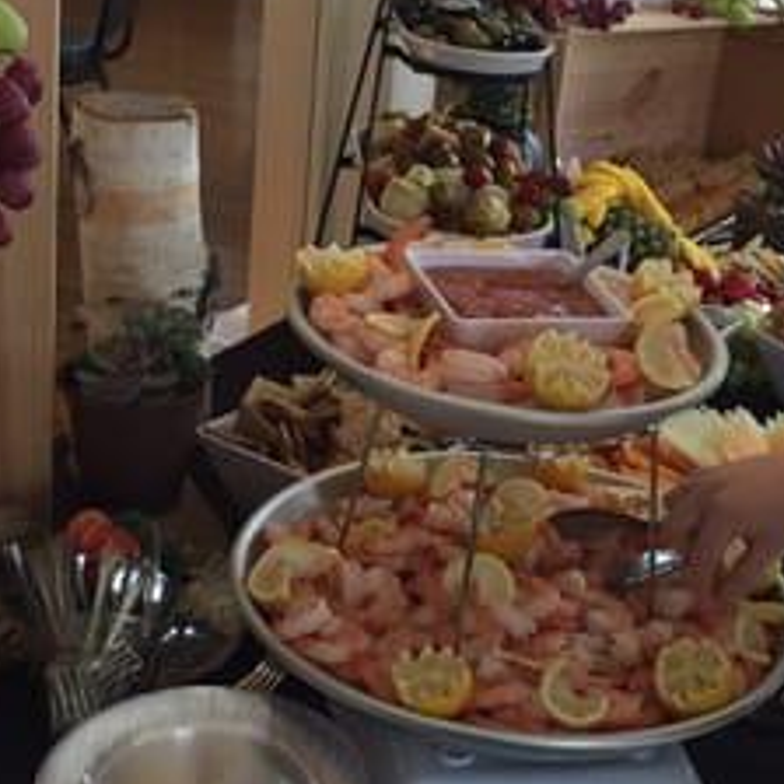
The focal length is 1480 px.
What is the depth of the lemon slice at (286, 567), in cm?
85.5
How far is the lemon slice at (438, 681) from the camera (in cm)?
78.1
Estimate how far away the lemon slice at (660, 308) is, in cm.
89.7
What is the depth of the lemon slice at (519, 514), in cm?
91.4
